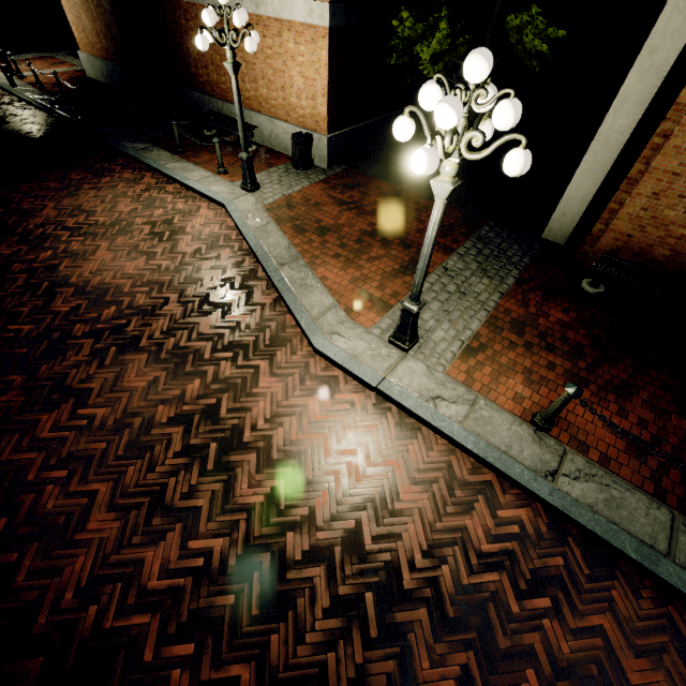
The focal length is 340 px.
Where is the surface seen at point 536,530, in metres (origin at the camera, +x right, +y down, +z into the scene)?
(2.25, 2.17, 3.98)

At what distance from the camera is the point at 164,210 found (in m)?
8.33

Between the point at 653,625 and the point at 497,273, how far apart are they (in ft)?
18.4

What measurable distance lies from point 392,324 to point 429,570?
11.7 feet

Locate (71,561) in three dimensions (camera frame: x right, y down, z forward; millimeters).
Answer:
(-2807, 2253, 3543)

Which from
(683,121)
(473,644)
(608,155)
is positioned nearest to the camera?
(473,644)

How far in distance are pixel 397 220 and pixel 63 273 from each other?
7.11 m

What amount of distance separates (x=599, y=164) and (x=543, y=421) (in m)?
5.72

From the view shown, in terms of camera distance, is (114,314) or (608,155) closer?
(114,314)

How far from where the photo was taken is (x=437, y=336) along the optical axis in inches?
228

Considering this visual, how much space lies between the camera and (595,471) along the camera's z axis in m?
4.34

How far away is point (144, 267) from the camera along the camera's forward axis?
6.82 meters

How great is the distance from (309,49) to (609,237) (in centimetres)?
823

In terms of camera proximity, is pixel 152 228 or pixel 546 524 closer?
pixel 546 524

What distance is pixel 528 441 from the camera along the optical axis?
457 cm

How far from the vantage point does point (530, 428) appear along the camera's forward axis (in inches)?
185

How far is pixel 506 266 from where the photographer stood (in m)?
7.27

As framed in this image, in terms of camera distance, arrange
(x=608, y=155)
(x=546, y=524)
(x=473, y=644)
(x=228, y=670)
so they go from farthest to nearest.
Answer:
(x=608, y=155)
(x=546, y=524)
(x=473, y=644)
(x=228, y=670)

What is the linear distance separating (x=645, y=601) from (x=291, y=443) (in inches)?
165

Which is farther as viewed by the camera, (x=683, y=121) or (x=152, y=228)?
(x=152, y=228)

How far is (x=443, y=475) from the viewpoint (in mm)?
4348

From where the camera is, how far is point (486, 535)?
3912 mm

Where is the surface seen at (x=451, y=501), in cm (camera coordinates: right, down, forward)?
(131, 191, 414)
